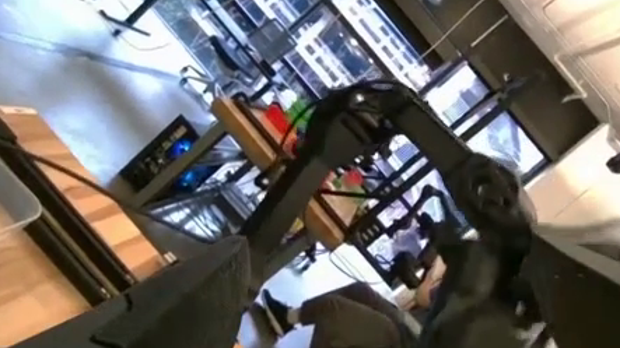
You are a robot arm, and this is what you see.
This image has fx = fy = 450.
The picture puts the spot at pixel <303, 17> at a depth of 4.37 m.
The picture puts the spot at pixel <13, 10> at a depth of 2.96 m.
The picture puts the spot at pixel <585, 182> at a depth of 4.08 m.
